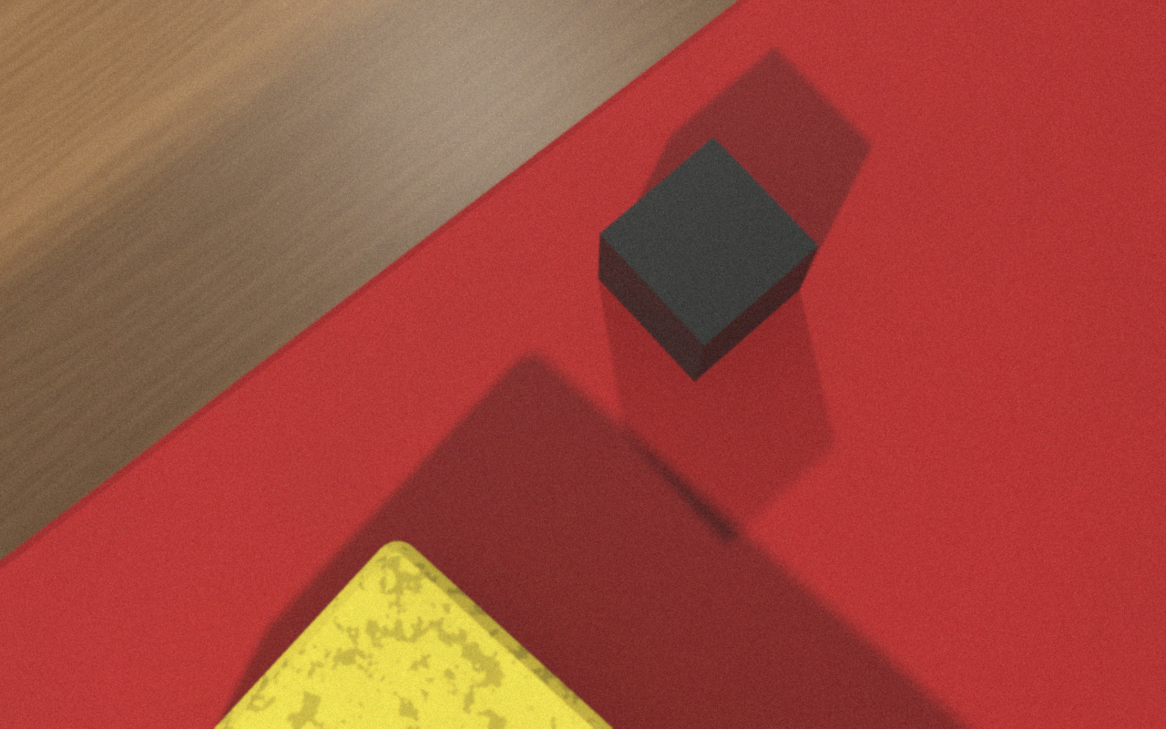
Operator: Give me the range from the camera to the cube @ (704, 258).
Robot: 29.1 centimeters or so.
Operator: Compute the depth of the surface at (276, 704) in camera coordinates.
Robot: Roughly 26.0 centimeters.
Operator: the depth at the surface at (718, 246)?
Robot: That's 29.1 centimeters.
Operator: Looking at this photo, what's the depth of the surface at (258, 684)?
Robot: Close to 26.2 centimeters.
Operator: Along the viewing direction, how far away is the surface at (768, 203)?
Robot: Roughly 29.3 centimeters from the viewpoint.
